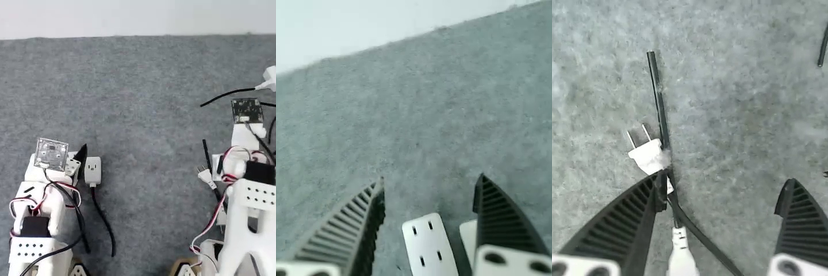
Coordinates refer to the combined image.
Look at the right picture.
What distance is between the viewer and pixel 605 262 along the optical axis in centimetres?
7.4

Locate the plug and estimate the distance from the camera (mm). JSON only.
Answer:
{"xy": [648, 154], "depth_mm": 184}

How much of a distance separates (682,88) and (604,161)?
0.080 metres

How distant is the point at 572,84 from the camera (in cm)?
18.9

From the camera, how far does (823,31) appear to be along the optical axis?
7.94 inches

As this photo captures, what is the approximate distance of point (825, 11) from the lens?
201mm

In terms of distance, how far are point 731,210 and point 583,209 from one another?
0.111 meters

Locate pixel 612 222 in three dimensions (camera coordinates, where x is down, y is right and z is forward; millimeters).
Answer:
(30, -28, 93)

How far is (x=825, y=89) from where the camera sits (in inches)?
8.00

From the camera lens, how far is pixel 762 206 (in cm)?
20.2

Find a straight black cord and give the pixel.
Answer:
(658, 103)

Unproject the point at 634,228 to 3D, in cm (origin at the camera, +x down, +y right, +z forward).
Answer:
(3.3, -2.0, 9.4)

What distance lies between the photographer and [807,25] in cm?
20.0

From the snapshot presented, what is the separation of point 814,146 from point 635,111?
0.142 meters

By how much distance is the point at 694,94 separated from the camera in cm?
19.7

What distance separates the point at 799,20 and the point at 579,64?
0.168 m
